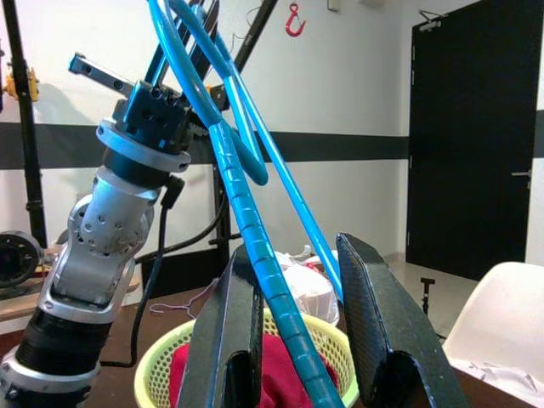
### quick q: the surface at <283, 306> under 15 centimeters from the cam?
Yes.

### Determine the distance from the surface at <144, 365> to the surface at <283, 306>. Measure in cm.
50.2 centimeters.

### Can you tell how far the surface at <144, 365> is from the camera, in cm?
49.1 centimeters.

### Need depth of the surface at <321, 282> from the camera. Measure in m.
0.737 meters.

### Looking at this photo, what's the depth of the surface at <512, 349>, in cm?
90.4 centimeters.

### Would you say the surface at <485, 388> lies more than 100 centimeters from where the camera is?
No.

